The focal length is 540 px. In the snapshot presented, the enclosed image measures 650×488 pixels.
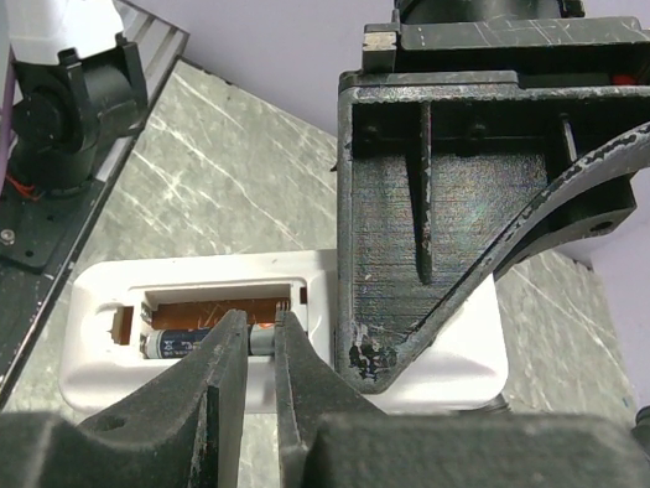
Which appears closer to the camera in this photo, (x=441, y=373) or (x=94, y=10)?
(x=441, y=373)

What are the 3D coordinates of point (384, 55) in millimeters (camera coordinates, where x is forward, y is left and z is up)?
(151, -16, 52)

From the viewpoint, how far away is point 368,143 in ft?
0.525

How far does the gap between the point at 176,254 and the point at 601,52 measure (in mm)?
404

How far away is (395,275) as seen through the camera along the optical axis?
0.148m

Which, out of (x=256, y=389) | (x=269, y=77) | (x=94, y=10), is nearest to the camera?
(x=256, y=389)

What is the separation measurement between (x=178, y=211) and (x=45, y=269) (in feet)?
0.475

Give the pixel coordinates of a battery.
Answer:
[177, 343]

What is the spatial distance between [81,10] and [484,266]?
32.3 cm

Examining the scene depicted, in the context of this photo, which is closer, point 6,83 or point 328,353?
point 328,353

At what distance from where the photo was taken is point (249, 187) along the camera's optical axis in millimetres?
590

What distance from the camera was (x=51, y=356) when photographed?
385mm

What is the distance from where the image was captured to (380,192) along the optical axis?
156 millimetres

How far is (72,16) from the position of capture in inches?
13.26

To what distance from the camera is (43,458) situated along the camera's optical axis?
0.031 meters

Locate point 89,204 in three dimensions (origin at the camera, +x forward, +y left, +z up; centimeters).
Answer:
(46.6, 21.1, 3.5)

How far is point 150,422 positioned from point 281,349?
4.2cm

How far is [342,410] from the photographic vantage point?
0.266 feet
